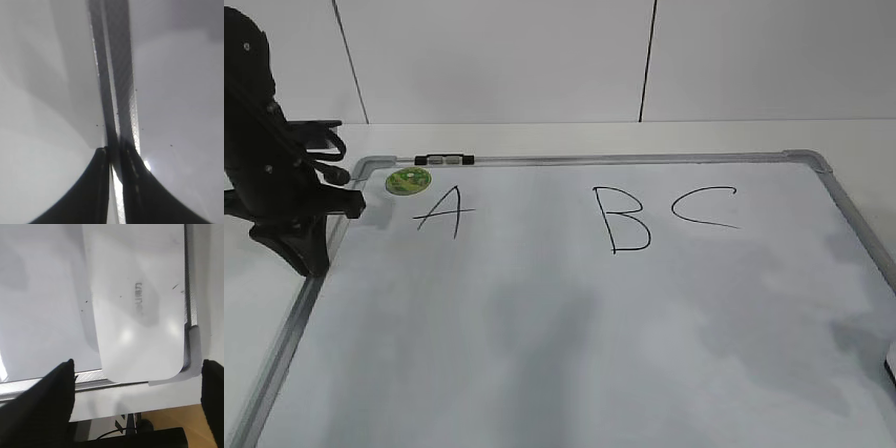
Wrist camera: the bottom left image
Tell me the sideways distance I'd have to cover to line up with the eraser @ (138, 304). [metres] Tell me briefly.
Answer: Close to 0.002m right.
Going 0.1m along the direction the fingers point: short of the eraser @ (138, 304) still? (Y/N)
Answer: N.
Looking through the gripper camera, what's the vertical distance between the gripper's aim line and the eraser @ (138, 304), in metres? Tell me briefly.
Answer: Should be 0.026m up.
